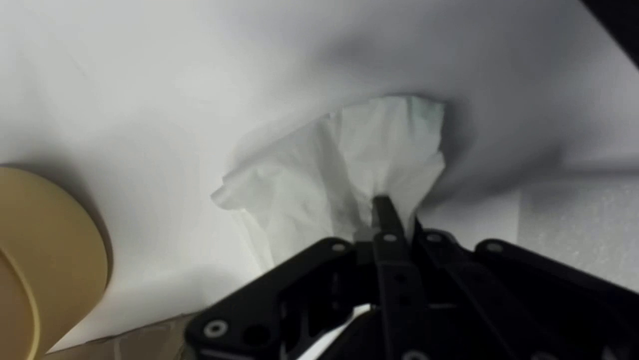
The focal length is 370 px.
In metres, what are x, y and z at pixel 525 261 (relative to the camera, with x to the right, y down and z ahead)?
(0.062, 0.024, 0.112)

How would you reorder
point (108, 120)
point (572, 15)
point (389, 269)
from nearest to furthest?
1. point (389, 269)
2. point (572, 15)
3. point (108, 120)

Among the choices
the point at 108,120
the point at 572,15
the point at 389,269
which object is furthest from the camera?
the point at 108,120

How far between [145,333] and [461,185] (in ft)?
0.610

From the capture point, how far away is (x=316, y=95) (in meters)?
0.165

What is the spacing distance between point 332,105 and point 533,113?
0.285 ft

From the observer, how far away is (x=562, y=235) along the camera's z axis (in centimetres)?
16.9

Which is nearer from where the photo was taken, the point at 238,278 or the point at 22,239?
the point at 22,239

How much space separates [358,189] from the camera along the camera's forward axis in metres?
0.166

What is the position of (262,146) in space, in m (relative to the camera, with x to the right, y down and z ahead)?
(-0.028, -0.017, 0.174)

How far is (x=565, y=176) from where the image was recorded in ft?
0.535

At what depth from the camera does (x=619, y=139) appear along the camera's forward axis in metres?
0.157

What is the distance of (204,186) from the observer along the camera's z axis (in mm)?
183

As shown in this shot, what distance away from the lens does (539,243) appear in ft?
0.565

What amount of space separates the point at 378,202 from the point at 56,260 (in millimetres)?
144

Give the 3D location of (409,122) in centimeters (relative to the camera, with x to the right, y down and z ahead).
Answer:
(3.8, -2.5, 15.8)

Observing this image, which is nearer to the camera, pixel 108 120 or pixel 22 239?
pixel 22 239

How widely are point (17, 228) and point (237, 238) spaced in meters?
0.092

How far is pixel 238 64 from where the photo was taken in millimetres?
164

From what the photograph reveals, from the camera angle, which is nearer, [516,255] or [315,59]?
[516,255]

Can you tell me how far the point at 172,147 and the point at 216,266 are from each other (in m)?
0.066

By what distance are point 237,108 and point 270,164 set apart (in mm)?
30

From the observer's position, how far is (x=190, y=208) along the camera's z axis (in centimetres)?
18.7
